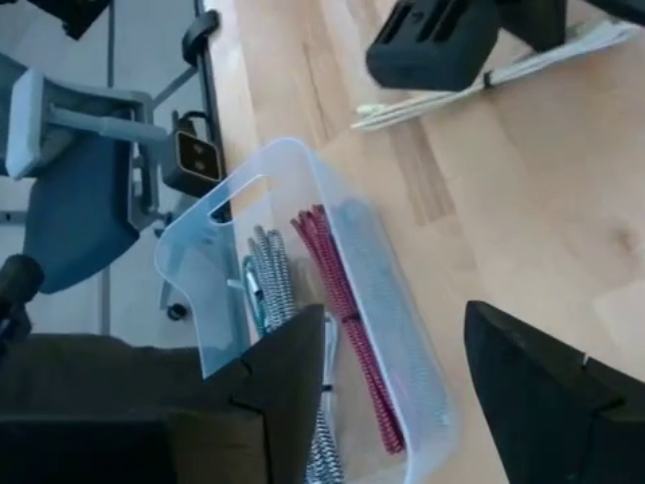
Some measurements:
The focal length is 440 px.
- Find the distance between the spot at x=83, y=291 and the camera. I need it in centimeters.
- 223.4 centimeters
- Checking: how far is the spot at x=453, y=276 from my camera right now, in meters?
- 0.258 meters
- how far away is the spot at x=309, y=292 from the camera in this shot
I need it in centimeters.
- 31.7 centimeters
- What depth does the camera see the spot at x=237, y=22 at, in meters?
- 0.464 meters
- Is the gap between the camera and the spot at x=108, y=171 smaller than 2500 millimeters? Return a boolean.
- true
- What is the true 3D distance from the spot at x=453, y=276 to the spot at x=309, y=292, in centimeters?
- 10.7 centimeters
